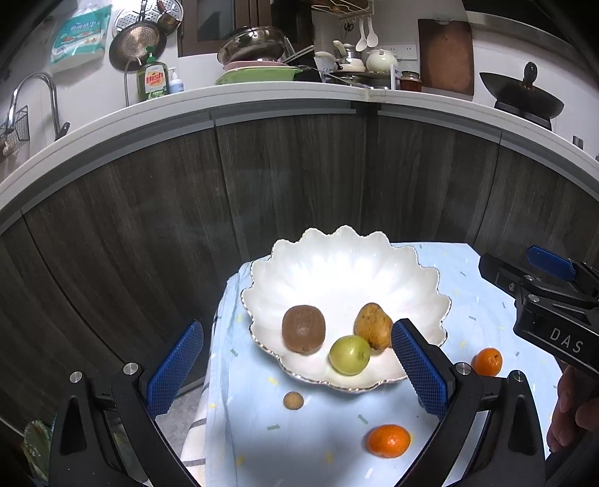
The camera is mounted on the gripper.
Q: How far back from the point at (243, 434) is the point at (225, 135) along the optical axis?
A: 6.6 inches, approximately.
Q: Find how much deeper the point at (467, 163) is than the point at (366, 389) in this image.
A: Close to 8.4 inches.
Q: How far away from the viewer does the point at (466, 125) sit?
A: It's roughly 13.8 inches from the lens.
